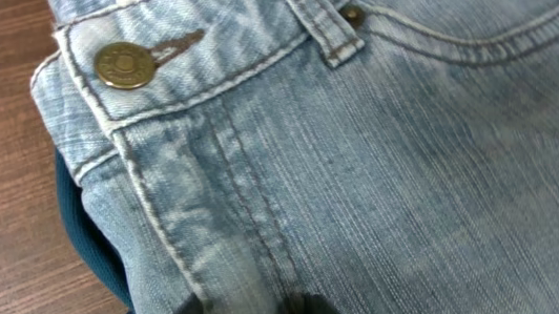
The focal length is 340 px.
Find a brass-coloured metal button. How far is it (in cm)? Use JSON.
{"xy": [125, 67], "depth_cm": 10.0}
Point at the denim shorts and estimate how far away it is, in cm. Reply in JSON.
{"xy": [356, 164], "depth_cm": 10.2}
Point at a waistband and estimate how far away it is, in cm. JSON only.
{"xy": [249, 28], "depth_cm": 10.5}
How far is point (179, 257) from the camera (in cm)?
9.1
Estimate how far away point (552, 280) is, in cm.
10.1
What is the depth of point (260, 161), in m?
0.101
